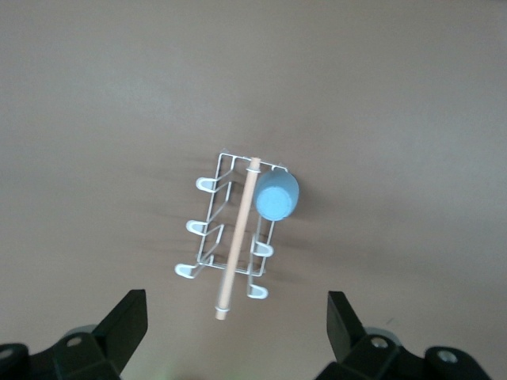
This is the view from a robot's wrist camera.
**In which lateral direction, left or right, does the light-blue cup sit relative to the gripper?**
right

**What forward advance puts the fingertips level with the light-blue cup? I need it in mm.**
287

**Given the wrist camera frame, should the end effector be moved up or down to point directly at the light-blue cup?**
up

